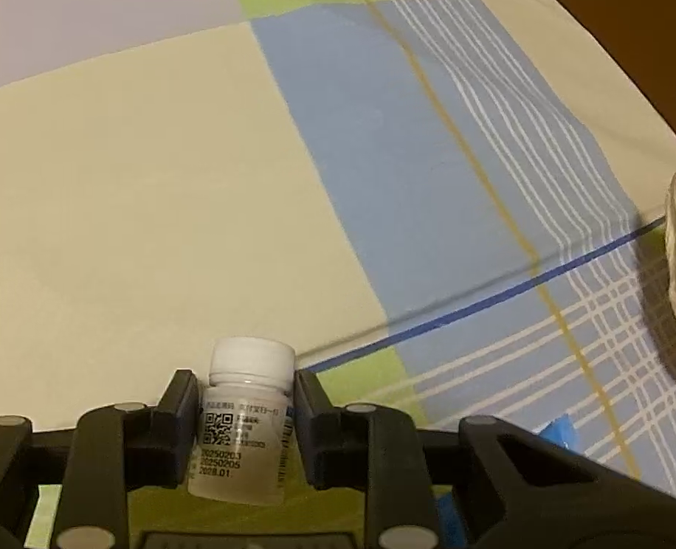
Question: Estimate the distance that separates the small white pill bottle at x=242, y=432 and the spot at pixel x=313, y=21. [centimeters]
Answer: Looks like 21.3 cm.

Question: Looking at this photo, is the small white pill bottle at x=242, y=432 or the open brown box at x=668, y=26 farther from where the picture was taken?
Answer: Looks like the open brown box.

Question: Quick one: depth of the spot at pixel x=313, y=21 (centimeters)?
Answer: Around 26.1 cm.

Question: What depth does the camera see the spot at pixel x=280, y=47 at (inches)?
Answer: Approximately 9.8 in.

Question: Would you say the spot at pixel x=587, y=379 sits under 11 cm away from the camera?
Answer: no

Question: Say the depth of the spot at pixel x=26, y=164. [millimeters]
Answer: Close to 198 mm.

